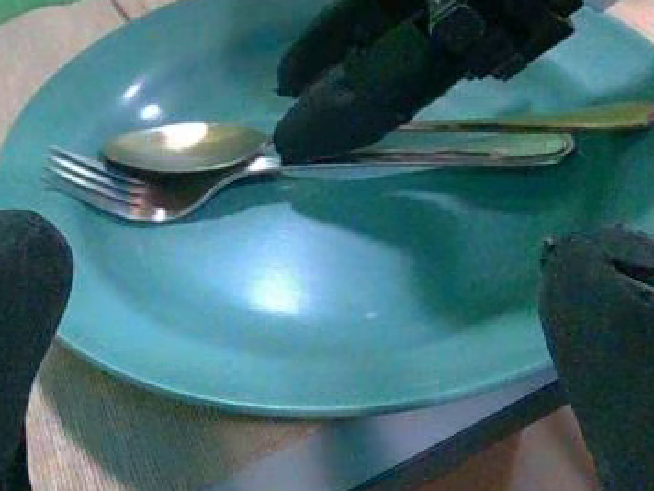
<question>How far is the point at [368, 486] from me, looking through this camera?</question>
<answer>About 196 millimetres.</answer>
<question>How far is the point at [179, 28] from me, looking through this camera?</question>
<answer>About 310 millimetres.</answer>
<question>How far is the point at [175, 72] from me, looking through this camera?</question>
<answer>About 303 millimetres.</answer>
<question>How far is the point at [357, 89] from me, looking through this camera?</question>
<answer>About 236 millimetres.</answer>
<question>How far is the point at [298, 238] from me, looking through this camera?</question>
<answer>About 252 millimetres.</answer>
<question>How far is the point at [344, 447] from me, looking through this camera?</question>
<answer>About 201 millimetres.</answer>
